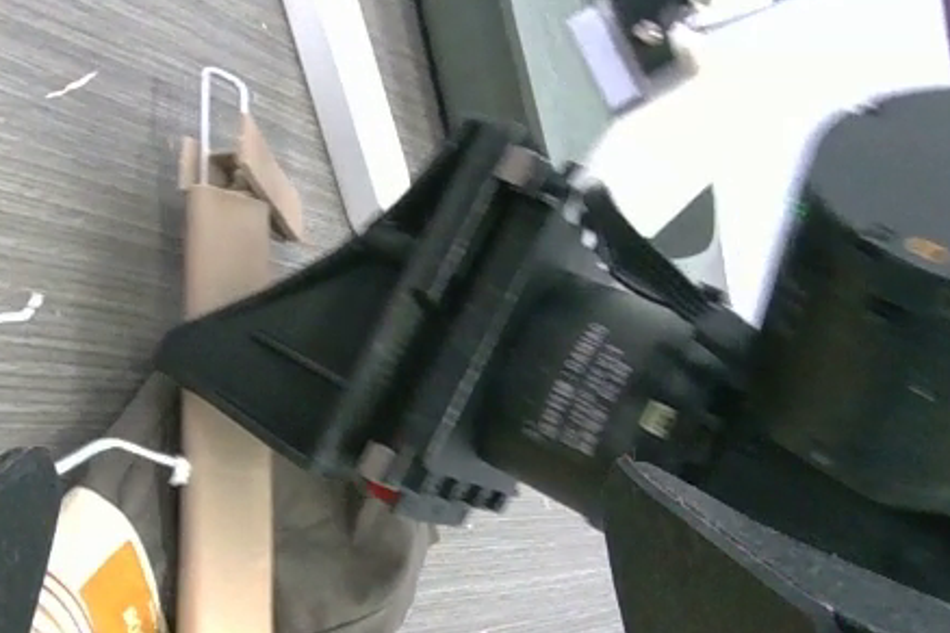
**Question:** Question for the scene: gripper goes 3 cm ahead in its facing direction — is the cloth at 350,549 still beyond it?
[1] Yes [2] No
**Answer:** [1]

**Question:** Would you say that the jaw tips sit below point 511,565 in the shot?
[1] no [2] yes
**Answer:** [1]

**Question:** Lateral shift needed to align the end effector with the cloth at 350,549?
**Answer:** 0.6 cm to the right.

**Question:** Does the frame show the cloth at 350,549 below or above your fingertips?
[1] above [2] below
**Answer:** [2]

